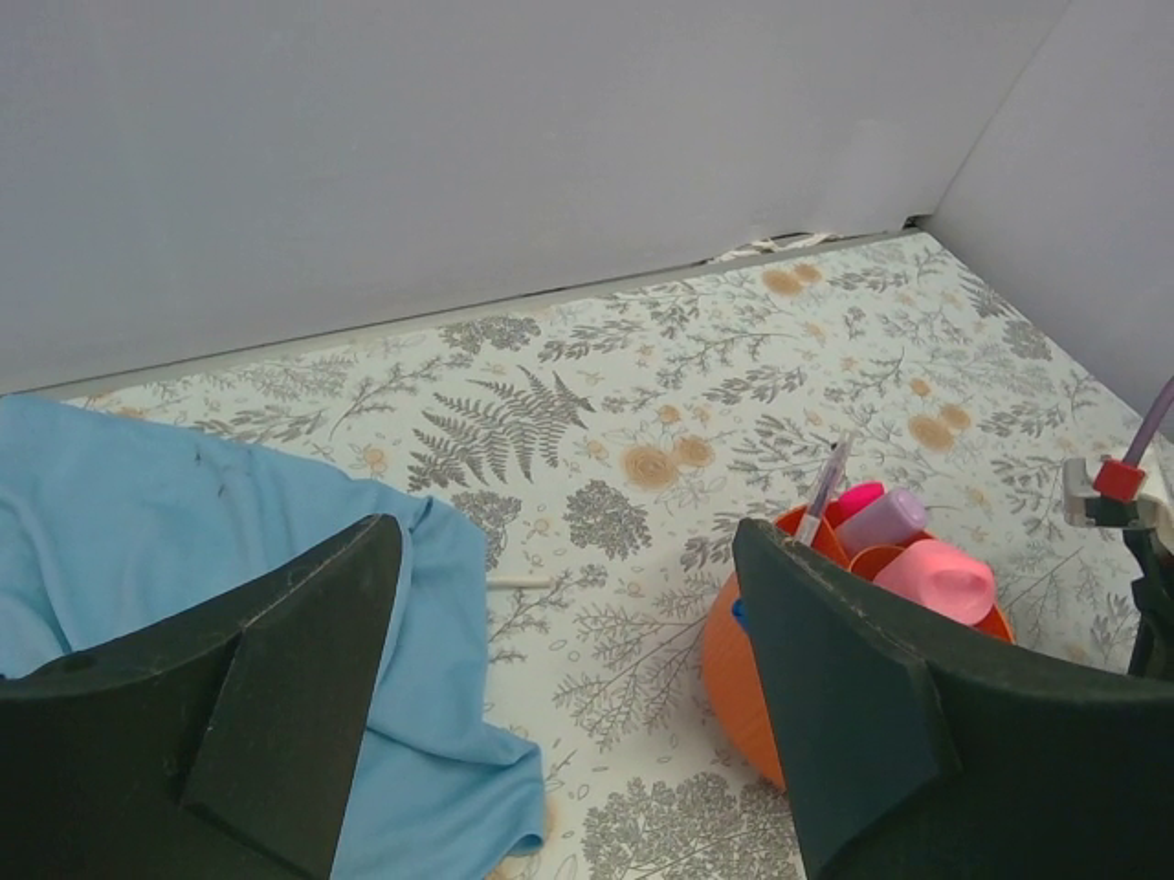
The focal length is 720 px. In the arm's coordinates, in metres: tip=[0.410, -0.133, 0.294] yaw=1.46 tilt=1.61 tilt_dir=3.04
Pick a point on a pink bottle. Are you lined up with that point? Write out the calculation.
Pink bottle: at (936, 576)
Where the gripper would land, going straight down: (462, 845)
Offset right in the image ~ 0.183 m
Offset up in the image ~ 0.080 m
Image right, in the arm's axes = (cos(yaw), sin(yaw)) = (cos(1.46), sin(1.46)) = (0.111, 0.994)
Image up, in the arm's axes = (-sin(yaw), cos(yaw)) = (-0.994, 0.111)
Move = offset right * image right + offset up * image up = 0.183 * (0.111, 0.994) + 0.080 * (-0.994, 0.111) = (-0.059, 0.191) m
Target = tip + move = (0.410, -0.133) + (-0.059, 0.191) = (0.351, 0.058) m
Length of the move = sqrt((-0.059)**2 + 0.191**2) = 0.200 m
Lined up (within 0.02 m)? 0.200 >= 0.02, so no
